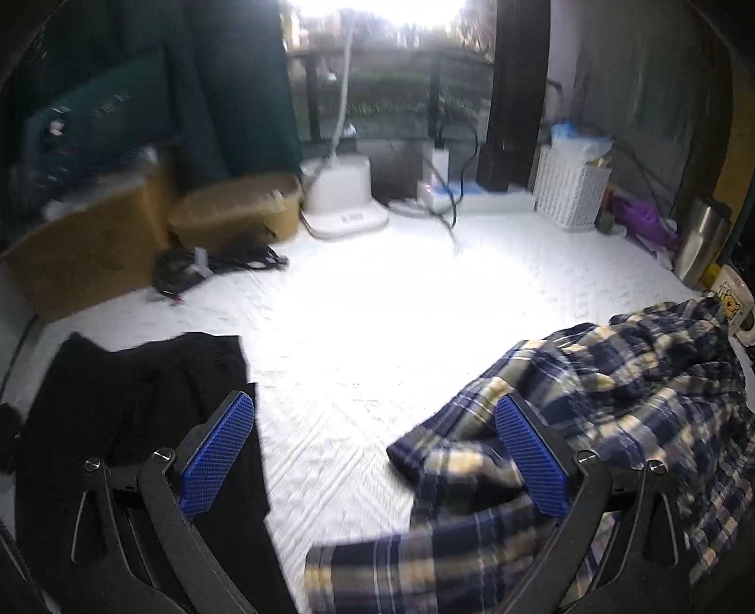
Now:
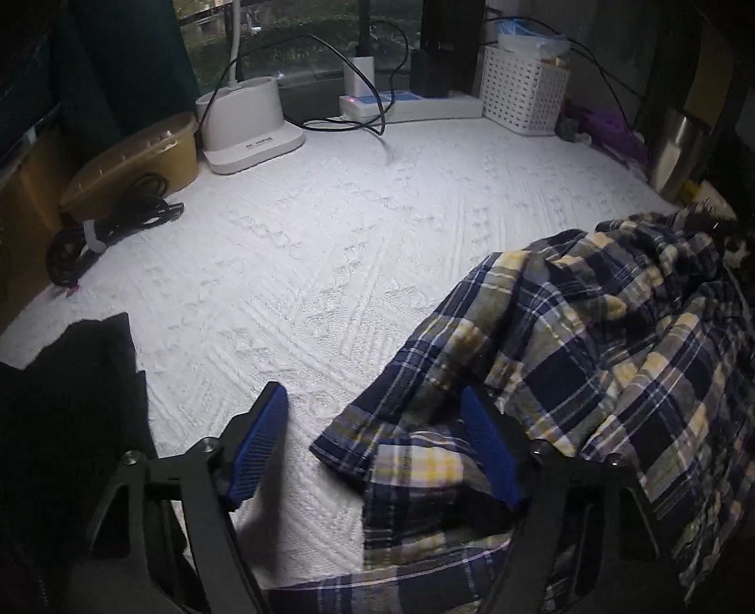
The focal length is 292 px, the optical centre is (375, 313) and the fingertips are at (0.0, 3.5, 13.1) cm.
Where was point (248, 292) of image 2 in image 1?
[345, 341]
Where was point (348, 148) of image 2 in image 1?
[423, 234]
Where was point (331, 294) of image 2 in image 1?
[408, 353]
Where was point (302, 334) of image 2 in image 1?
[385, 378]
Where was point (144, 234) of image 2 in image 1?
[252, 275]
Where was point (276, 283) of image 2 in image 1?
[367, 337]
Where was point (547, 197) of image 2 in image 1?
[575, 292]
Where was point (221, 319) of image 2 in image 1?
[322, 357]
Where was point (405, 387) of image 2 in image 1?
[455, 416]
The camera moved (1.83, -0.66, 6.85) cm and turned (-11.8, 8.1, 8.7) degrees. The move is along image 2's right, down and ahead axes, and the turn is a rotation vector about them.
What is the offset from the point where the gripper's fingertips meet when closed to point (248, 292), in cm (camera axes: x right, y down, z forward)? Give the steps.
Same point in image 1: (345, 341)
Lens distortion: too large to triangulate
Depth ≈ 15.6 cm
Right of the camera ≈ -7.3 cm
Down from the camera ≈ -1.2 cm
Offset = (right, down, depth) - fingertips = (-7.3, -1.2, 15.6) - (0.0, 3.5, 13.1) = (-7.3, -4.7, 2.5) cm
Between the fingers? no
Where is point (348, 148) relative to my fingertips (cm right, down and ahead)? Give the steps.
Same point in image 1: (423, 234)
Lens distortion: too large to triangulate
Depth ≈ 25.5 cm
Right of the camera ≈ -2.7 cm
Down from the camera ≈ -16.4 cm
Offset = (right, down, depth) - fingertips = (-2.7, -16.4, 25.5) - (0.0, 3.5, 13.1) = (-2.7, -19.9, 12.4) cm
Between the fingers? no
